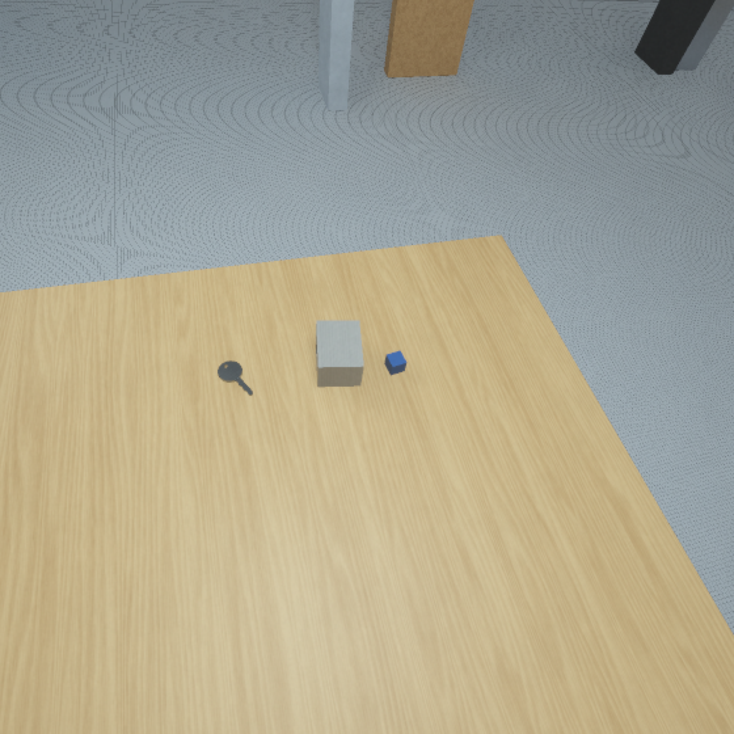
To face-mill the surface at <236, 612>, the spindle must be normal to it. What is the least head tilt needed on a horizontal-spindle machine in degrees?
90°
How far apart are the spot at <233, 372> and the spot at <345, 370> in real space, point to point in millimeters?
129 mm
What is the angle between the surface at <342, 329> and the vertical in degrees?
90°
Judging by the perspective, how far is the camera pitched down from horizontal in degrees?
56°
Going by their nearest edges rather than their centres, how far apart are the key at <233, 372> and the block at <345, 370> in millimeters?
73 mm
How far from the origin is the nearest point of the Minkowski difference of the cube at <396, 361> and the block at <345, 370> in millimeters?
31 mm
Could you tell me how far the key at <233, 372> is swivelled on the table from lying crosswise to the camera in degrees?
29°
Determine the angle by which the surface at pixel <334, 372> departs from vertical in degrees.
2°
